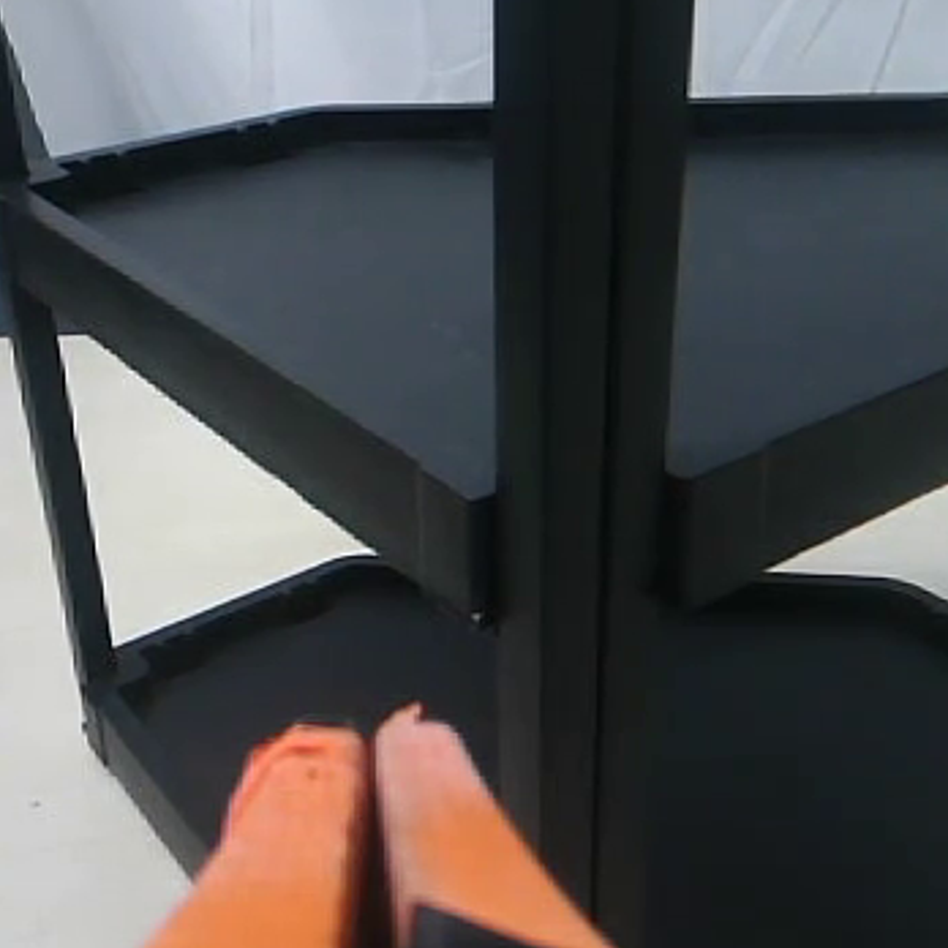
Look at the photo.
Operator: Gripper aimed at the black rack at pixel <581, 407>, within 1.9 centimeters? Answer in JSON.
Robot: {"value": false}
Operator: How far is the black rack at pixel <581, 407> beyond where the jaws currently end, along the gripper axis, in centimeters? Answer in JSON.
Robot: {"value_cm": 8}
